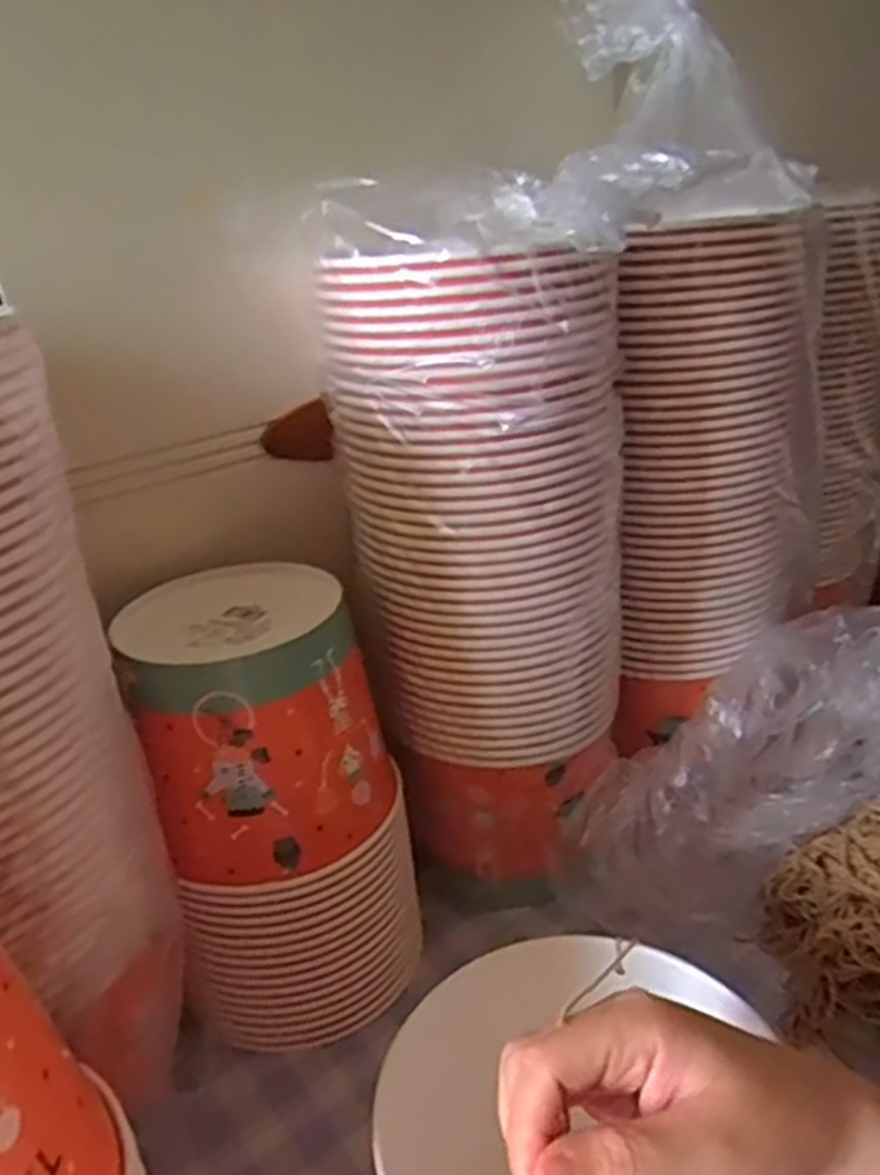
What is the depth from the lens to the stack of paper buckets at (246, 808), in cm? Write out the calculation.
Edge pixels: (218, 567), (340, 1039)
Real span across the view ≈ 29.6 cm
Span in the image = √((340 − 218)² + (1039 − 567)²) = 488 px
Focal length ≈ 880 px
Distance = focal length × real span ÷ span in the image = 880 × 29.6 ÷ 488 = 53.4 cm
